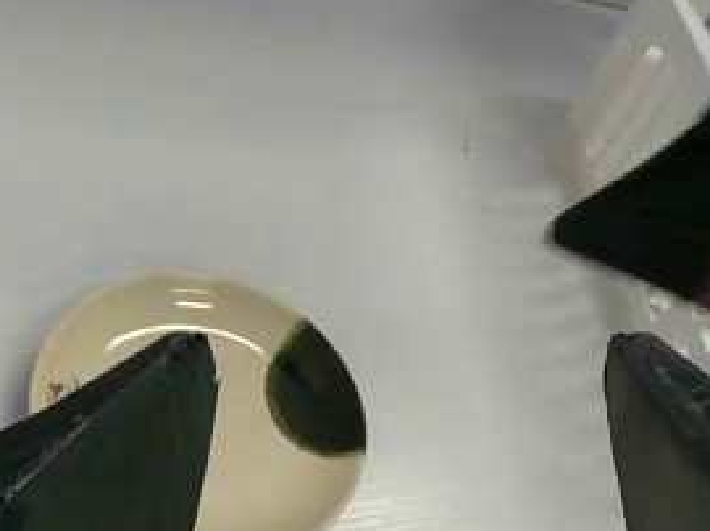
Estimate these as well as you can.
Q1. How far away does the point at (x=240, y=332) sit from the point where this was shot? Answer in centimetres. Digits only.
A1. 50.5

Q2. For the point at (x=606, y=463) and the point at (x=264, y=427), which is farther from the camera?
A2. point at (x=606, y=463)

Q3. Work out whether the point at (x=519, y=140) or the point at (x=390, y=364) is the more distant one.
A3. point at (x=519, y=140)

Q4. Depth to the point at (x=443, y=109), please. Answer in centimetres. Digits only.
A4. 69.3

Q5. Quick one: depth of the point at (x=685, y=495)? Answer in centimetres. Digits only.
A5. 10.3

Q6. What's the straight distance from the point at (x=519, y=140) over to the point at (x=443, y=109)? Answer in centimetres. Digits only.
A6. 5.8

